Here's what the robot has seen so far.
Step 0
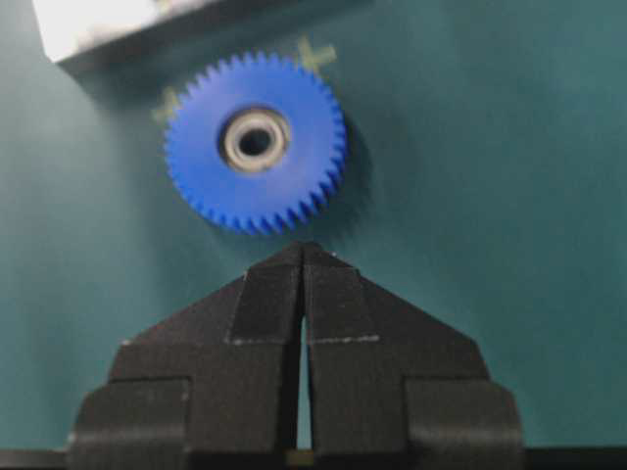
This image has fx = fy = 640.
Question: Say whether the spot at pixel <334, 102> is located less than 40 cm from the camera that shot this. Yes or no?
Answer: Yes

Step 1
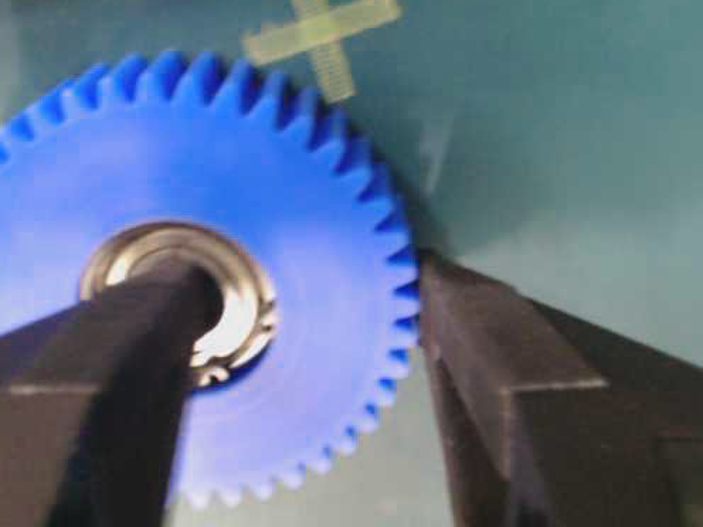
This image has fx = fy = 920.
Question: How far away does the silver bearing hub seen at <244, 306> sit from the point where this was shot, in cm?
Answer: 15.9 cm

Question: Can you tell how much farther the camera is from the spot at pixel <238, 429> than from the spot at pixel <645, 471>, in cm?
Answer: 8.9 cm

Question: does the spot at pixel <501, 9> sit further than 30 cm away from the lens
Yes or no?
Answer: No

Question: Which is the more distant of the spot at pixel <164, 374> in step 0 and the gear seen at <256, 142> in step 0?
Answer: The gear seen at <256, 142> in step 0

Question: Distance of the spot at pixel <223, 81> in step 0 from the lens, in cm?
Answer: 29.3 cm

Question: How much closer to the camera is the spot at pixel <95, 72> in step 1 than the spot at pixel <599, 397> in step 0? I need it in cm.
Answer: 11.1 cm

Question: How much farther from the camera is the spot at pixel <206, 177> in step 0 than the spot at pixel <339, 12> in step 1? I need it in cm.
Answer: 12.9 cm

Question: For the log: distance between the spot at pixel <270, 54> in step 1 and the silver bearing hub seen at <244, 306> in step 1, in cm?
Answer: 4.4 cm

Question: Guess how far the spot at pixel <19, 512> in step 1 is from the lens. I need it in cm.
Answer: 7.9 cm

